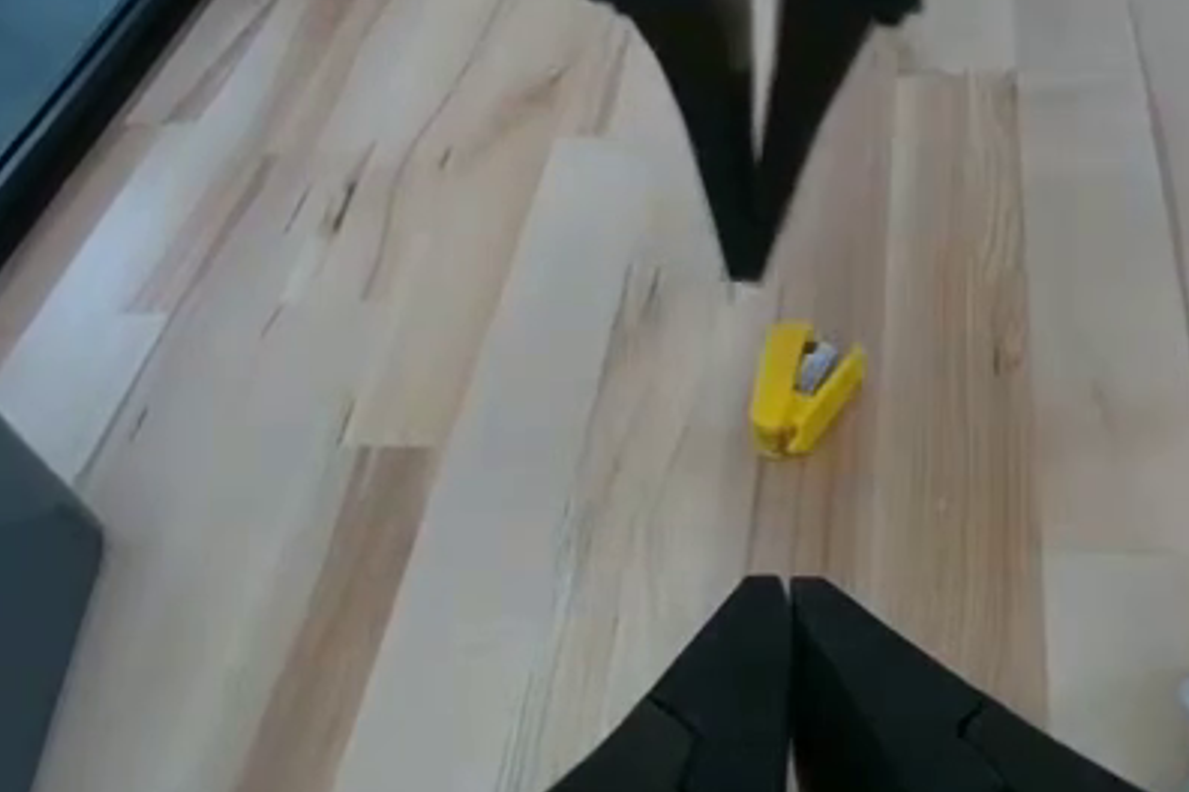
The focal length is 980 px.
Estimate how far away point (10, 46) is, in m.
2.331
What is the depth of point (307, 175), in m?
0.400
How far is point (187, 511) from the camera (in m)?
0.308
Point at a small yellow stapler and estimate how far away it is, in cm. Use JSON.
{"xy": [809, 373], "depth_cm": 27.9}
